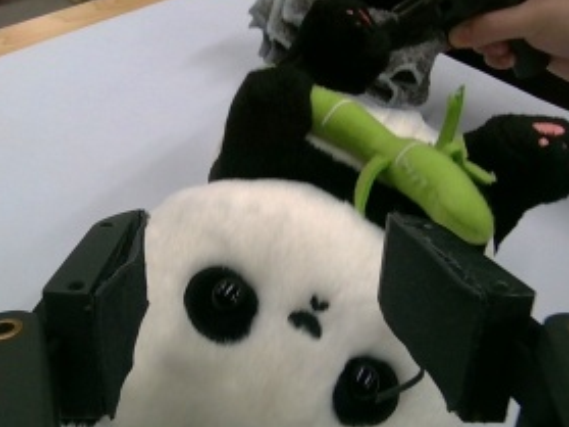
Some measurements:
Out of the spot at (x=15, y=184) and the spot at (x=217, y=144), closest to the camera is the spot at (x=15, y=184).
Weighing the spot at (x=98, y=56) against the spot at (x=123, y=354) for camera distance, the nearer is the spot at (x=123, y=354).
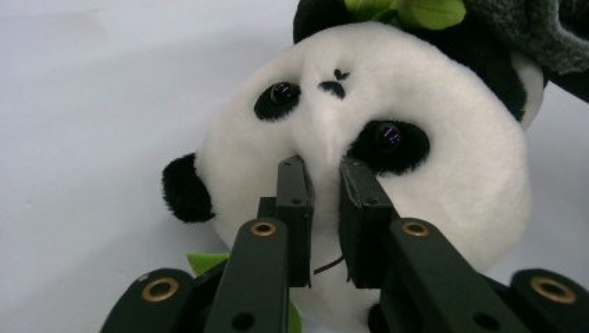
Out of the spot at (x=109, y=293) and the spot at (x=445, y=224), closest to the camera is the spot at (x=445, y=224).
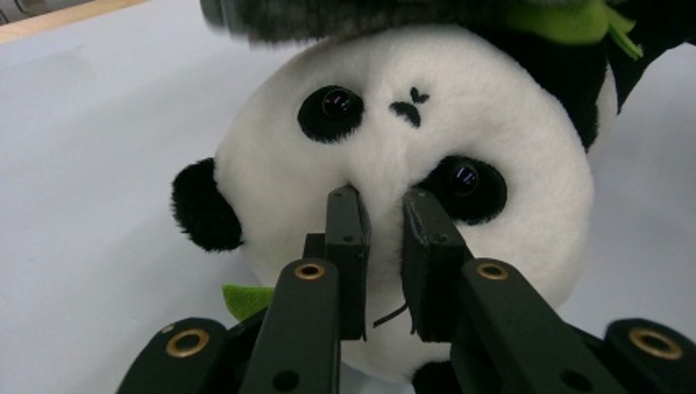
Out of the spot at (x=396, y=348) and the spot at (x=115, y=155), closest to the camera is the spot at (x=396, y=348).
